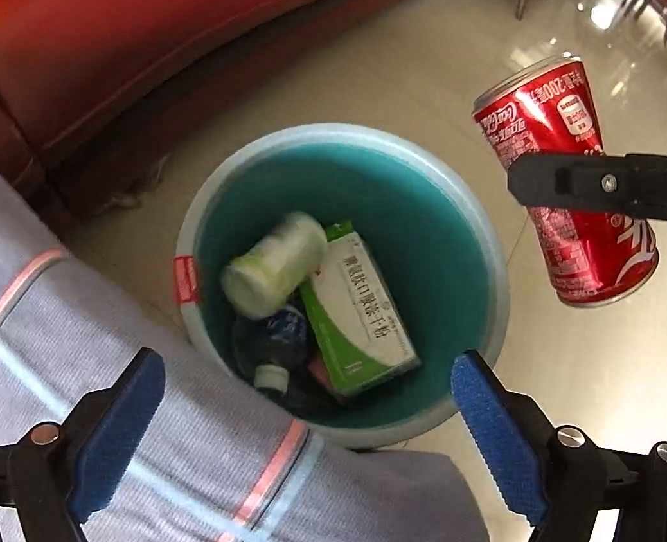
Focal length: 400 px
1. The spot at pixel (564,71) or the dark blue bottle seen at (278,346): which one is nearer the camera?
The spot at pixel (564,71) is closest.
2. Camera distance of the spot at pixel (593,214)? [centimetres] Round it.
I'd estimate 12 cm.
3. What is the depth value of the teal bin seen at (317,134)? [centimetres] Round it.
29 cm, roughly.
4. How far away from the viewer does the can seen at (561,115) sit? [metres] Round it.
Maybe 0.11 m.
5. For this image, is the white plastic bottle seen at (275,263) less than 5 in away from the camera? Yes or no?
No.
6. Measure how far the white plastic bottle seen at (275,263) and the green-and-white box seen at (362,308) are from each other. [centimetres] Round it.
About 9 cm, straight-line.
